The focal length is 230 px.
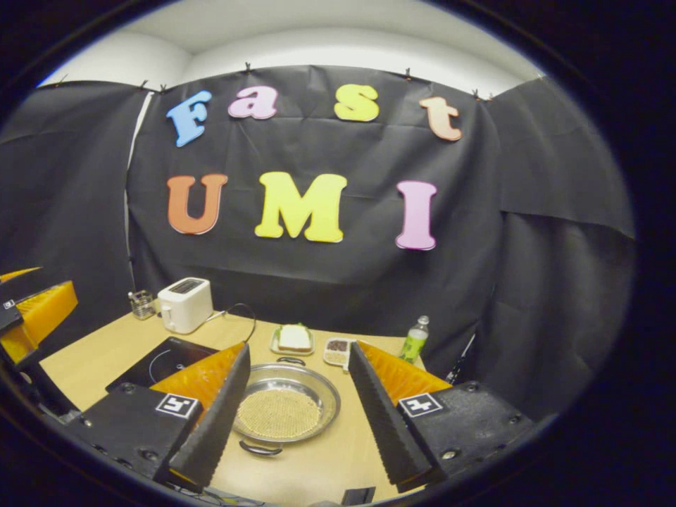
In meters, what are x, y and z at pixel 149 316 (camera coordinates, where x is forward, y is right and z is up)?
(0.624, -0.720, -0.282)

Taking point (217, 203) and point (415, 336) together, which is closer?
point (415, 336)

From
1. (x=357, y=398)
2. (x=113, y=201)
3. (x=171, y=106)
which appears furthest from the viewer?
(x=171, y=106)

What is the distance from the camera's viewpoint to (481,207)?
0.857 meters

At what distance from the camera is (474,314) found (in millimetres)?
917

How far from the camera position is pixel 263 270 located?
914 millimetres

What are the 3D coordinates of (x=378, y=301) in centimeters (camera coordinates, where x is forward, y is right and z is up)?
(94.8, 17.9, -22.8)

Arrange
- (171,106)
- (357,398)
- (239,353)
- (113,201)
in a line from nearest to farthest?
(239,353) → (357,398) → (113,201) → (171,106)

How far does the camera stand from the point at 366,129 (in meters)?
0.839

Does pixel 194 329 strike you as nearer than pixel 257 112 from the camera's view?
Yes

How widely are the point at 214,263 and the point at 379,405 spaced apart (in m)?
0.985

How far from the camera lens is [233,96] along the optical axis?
30.04 inches

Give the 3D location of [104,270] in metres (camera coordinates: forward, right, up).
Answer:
(0.576, -0.984, -0.077)

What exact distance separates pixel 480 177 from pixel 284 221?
91.7 cm

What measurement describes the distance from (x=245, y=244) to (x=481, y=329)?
1185 mm

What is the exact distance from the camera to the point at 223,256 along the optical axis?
2.903 feet

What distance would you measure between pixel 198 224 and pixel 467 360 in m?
1.522

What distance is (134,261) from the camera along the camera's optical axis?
80.3 cm

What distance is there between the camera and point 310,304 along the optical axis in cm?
94.7

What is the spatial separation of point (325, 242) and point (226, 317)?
1.767ft

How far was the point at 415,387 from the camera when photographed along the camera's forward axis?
0.263 feet

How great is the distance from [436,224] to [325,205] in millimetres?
473
